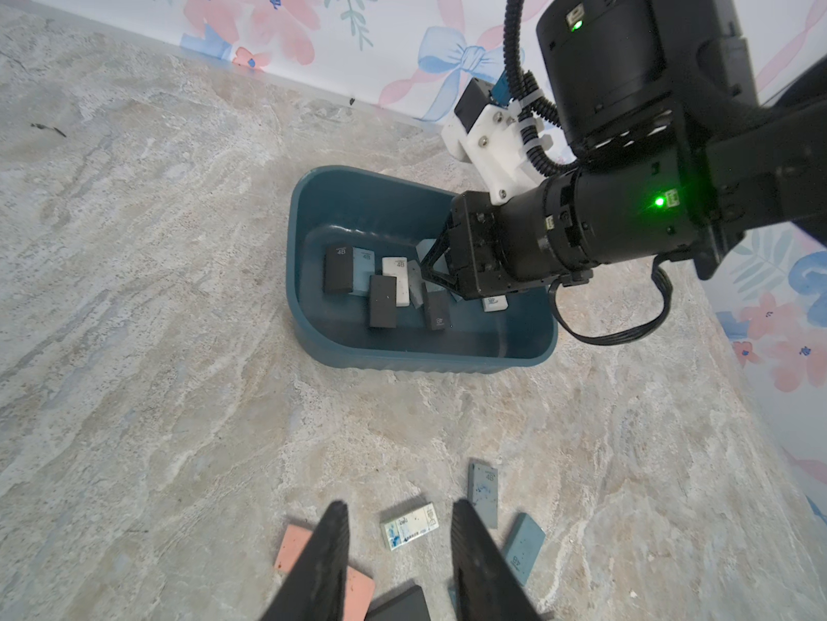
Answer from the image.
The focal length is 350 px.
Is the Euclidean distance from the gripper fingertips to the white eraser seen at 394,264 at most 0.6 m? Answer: Yes.
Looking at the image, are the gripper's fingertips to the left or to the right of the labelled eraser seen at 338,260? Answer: Right.
